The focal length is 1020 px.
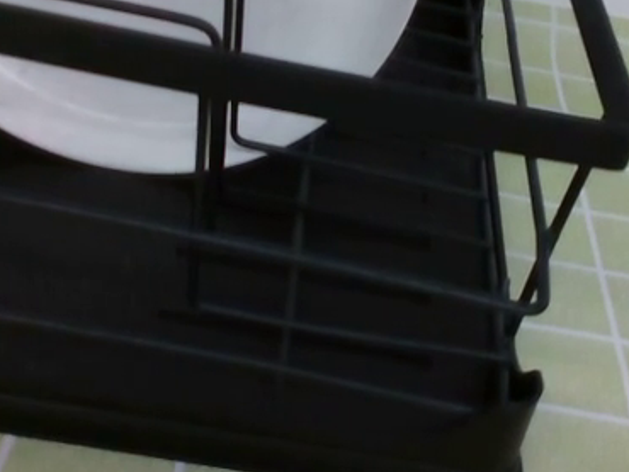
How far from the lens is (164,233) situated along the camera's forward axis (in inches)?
10.29

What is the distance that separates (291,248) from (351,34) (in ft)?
0.274

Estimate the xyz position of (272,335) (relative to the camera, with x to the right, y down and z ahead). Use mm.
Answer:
(-13, 32, 326)

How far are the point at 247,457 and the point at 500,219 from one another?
15.0 cm

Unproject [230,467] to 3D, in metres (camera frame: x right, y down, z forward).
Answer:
(-0.025, 0.069, 0.302)

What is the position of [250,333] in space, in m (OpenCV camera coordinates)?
(-0.020, 0.031, 0.326)

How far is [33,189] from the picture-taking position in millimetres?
362

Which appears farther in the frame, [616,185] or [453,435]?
[616,185]

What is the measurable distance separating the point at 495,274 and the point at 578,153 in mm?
124

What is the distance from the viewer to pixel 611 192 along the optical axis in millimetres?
466

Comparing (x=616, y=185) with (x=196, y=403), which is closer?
(x=196, y=403)

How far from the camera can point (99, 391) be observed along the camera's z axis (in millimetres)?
297

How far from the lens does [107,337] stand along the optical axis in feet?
0.973

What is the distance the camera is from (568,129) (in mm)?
241

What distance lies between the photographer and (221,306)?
0.333 m

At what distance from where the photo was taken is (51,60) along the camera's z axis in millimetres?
232

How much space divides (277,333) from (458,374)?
5.9 cm

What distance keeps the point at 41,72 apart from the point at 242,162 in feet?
0.264

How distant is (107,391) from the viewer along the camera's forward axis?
298 mm

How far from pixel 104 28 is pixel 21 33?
1.9 centimetres
